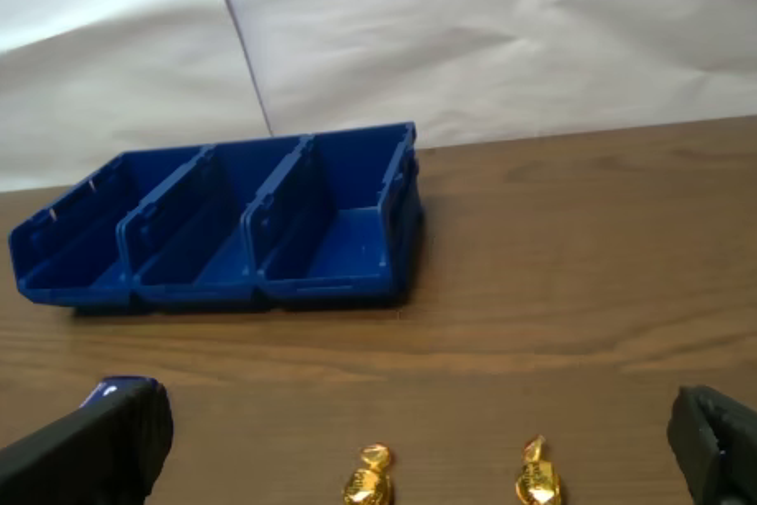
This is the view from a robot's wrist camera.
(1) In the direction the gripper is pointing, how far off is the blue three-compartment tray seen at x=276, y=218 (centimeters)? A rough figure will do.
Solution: roughly 28 centimeters
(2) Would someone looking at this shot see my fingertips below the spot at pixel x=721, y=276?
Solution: yes
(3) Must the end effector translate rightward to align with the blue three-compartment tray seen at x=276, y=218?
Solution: no
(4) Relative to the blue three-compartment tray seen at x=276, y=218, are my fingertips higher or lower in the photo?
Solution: lower
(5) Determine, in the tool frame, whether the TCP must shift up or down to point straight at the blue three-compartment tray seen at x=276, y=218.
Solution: down
